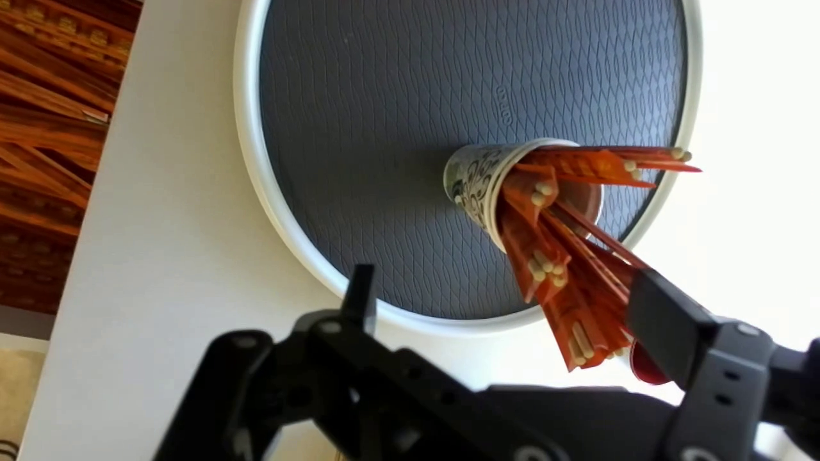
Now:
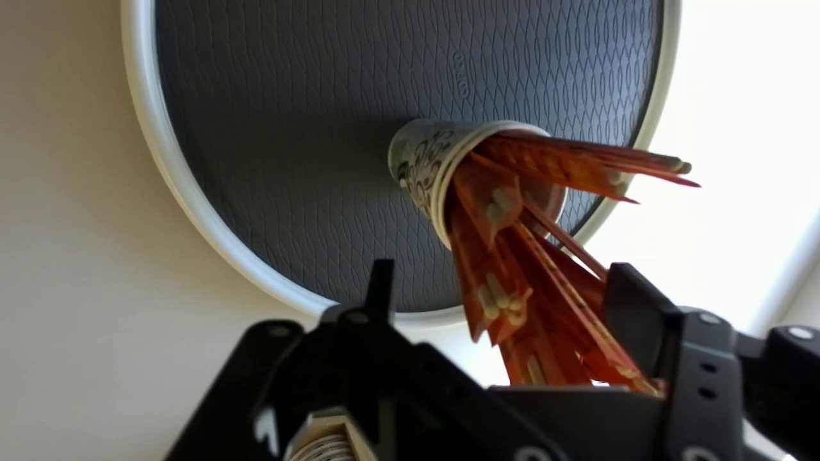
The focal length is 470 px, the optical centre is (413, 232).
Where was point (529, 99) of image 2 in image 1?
[566, 123]
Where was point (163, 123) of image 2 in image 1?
[263, 157]
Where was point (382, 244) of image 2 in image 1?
[440, 257]
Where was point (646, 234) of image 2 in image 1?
[691, 246]
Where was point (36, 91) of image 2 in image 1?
[168, 137]
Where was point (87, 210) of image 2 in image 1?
[201, 232]
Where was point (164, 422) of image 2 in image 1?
hidden
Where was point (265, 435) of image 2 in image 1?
on the gripper
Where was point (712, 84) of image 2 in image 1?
[744, 101]
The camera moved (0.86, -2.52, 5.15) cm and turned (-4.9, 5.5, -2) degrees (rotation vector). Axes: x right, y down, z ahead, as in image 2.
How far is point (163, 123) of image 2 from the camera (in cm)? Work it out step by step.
Same point in image 1: (263, 157)
Lens distortion: small
With the camera's turn undone = (263, 157) rotated by (4.9, -5.5, 2) degrees = (212, 105)
Parallax in x = 212 − 163 = 49 px
Pixels from centre = 212 − 413 = -201 px
Depth = (focal length × move right − pixels from centre × move ahead) / parallax = (470 × 0.86 − (-201) × 5.15) / 49 = (404.2 − (-1035.15)) / 49 = 1439.35 / 49 = 29.4 cm
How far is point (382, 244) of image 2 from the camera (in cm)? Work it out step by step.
Same point in image 1: (440, 257)
Lens distortion: small
With the camera's turn undone = (440, 257) rotated by (4.9, -5.5, 2) degrees = (395, 217)
Parallax in y = 217 − 244 = -27 px
Pixels from centre = 217 − 232 = -15 px
Depth = (focal length × move down − pixels from centre × move ahead) / parallax = (470 × (-2.52) − (-15) × 5.15) / (-27) = (-1184.4 − (-77.25)) / (-27) = -1107.15 / (-27) = 41.0 cm
